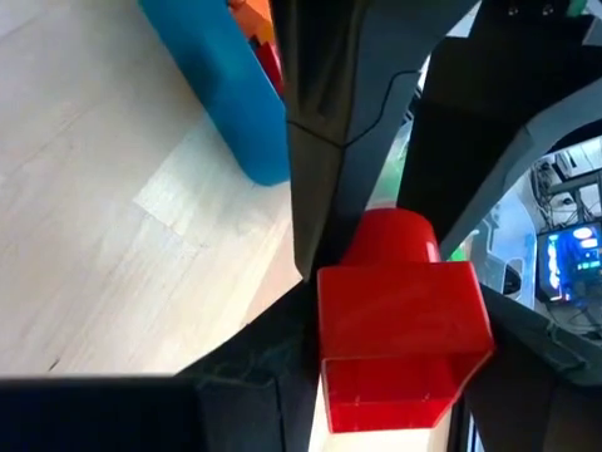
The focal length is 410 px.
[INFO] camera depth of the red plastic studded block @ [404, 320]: 7.5 centimetres
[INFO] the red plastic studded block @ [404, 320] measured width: 3.1 centimetres
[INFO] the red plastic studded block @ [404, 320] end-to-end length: 5.4 centimetres
